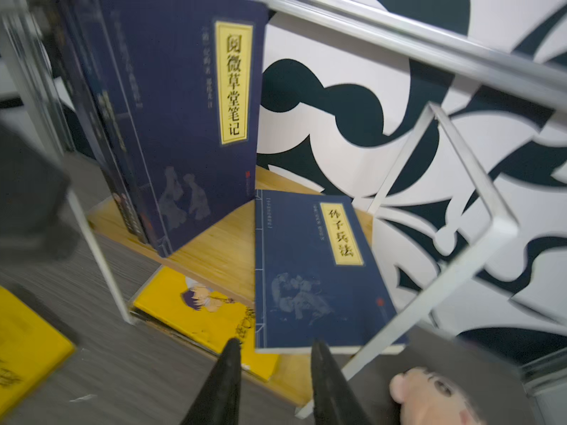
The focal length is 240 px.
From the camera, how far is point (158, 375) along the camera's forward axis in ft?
1.07

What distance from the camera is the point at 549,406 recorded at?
461 millimetres

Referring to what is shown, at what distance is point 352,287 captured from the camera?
0.23 m

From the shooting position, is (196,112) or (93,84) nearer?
(93,84)

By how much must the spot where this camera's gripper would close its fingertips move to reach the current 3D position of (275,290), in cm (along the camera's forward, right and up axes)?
(12.3, -0.5, -1.6)

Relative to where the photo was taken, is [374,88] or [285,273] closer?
[285,273]

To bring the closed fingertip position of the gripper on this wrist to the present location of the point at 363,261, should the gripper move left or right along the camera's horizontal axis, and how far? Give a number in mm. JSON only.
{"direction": "right", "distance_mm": 88}

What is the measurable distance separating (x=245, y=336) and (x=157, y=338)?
141 millimetres

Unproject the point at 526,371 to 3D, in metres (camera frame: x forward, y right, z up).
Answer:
(0.498, 0.506, -0.310)

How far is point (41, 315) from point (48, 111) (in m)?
0.46

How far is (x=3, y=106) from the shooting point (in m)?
0.49

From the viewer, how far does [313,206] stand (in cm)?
30.9

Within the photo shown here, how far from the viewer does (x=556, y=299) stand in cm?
41.7

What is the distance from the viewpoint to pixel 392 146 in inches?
14.85

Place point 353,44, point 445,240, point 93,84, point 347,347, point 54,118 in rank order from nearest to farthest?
point 93,84, point 347,347, point 353,44, point 445,240, point 54,118

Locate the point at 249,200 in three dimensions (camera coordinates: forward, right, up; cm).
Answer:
(30.6, -4.4, 1.3)

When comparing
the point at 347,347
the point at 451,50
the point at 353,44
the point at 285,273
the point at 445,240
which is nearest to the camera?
the point at 347,347

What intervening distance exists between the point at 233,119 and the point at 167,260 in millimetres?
140

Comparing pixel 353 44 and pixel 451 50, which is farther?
pixel 353 44

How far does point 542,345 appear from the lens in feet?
1.55

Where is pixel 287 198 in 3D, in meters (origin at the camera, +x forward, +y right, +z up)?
(0.312, 0.004, 0.017)

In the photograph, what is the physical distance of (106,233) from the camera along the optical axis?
9.09 inches

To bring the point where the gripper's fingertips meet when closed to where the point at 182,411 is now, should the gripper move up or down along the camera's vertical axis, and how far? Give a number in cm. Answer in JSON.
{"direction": "down", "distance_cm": 19.2}

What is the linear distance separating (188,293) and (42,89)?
22.37 inches

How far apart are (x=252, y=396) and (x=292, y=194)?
274 millimetres

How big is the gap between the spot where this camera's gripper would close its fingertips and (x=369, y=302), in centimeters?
15.6

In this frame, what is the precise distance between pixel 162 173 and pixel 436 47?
12.56 inches
